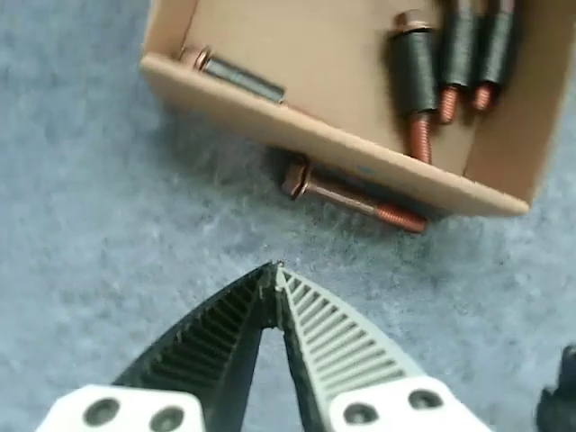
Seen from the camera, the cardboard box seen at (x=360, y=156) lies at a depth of 15 centimetres.
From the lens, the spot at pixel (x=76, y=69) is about 17 centimetres away.
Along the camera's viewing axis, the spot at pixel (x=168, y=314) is 18 centimetres out.
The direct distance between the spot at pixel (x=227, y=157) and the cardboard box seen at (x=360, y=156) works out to 6 centimetres.
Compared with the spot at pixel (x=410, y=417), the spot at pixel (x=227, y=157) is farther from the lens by 11 centimetres.
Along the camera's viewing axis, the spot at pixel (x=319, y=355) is 9 centimetres out.
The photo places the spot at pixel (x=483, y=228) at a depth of 21 centimetres.
